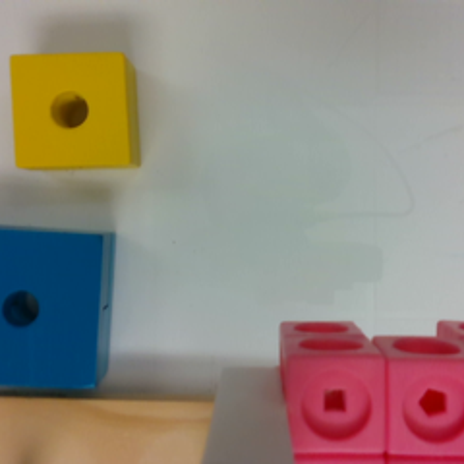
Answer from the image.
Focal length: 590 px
[request] What gripper opening do I need for the yellow block at (74, 99), in mm? Answer in JSON.
[reply] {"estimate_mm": 53}
[request] Depth of the yellow block at (74, 99) from the viewer, in mm? Answer in JSON.
[reply] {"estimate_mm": 277}
